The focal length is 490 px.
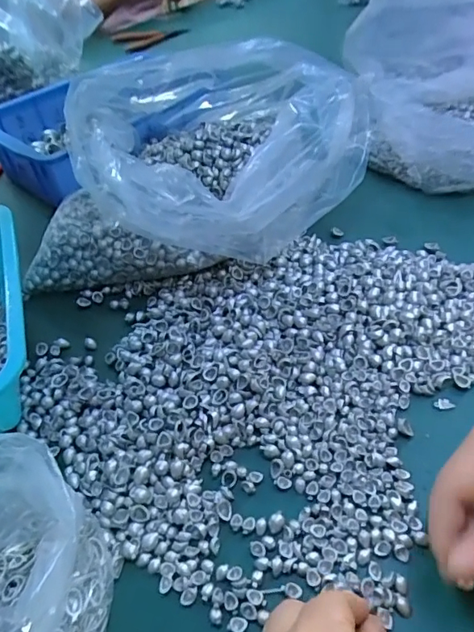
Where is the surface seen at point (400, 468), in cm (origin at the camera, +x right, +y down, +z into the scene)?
(10.8, 10.1, 32.3)

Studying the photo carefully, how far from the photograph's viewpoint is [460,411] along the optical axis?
0.35 m

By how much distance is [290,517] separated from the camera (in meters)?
0.31

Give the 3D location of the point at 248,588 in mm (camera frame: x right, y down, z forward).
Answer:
(7, 155, 280)

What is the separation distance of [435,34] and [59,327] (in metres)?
0.58

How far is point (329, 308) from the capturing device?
0.42 m

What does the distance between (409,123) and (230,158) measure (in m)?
0.21

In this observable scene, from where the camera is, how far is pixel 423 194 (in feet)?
1.80

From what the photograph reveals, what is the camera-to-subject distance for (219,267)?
1.573ft

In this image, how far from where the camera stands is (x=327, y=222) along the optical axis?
517 mm

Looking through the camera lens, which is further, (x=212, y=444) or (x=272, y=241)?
(x=272, y=241)

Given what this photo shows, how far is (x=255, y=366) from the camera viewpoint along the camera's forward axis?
386 mm

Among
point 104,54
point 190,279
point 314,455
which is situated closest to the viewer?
point 314,455

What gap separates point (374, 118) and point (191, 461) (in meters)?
0.49

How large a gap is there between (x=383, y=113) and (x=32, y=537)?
55.0 cm

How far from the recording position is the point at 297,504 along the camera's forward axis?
31.5 centimetres

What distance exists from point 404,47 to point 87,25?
23.78 inches

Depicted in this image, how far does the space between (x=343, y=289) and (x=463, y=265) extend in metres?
0.12

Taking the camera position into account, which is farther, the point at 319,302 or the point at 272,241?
the point at 272,241

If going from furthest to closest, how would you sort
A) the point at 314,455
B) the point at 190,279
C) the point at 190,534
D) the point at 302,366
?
the point at 190,279, the point at 302,366, the point at 314,455, the point at 190,534

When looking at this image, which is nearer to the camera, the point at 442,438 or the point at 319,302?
the point at 442,438

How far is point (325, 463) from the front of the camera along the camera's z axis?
0.33 m

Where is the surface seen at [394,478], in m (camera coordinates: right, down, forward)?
(0.102, 0.106, 0.318)
